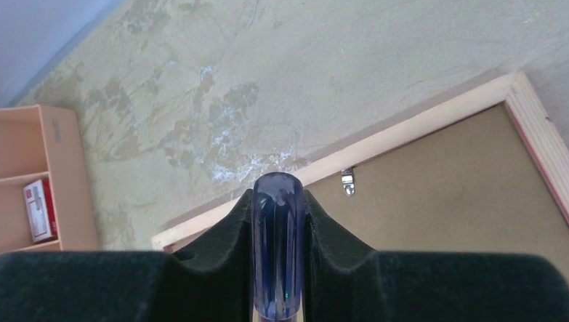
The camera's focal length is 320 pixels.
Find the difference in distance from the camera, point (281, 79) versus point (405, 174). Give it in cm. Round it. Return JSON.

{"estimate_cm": 5}

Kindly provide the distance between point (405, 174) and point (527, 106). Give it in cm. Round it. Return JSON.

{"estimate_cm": 8}

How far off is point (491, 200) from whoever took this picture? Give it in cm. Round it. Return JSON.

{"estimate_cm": 20}

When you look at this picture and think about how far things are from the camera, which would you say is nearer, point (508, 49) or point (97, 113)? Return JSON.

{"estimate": "point (508, 49)"}

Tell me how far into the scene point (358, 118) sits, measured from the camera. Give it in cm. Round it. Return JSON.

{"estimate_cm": 25}

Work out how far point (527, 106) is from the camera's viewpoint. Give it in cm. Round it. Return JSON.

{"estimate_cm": 19}

